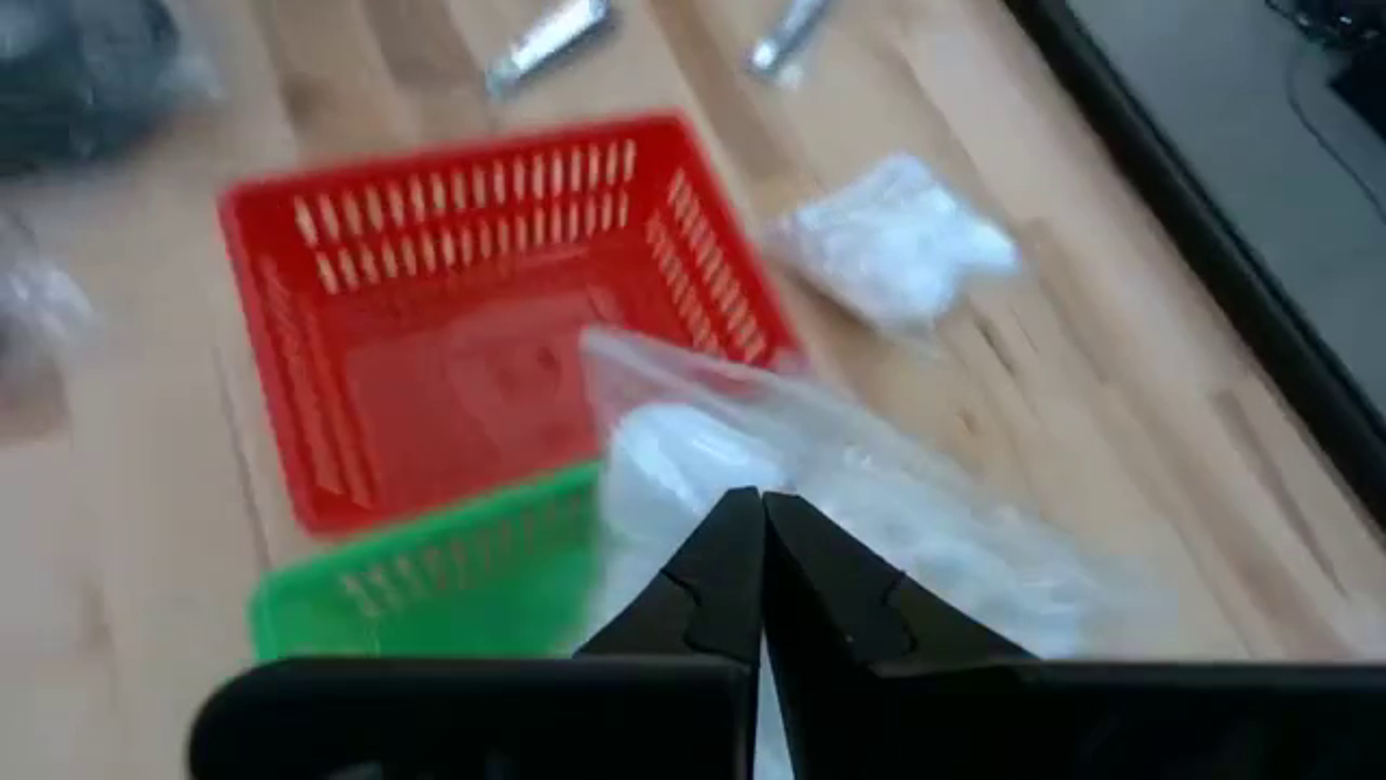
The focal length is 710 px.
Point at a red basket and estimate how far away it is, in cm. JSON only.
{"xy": [429, 263], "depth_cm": 26.0}
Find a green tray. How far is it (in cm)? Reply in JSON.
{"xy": [464, 583], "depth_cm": 22.2}
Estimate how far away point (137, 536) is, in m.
0.216
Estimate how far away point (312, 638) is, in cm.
18.0
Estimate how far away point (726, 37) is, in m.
0.359
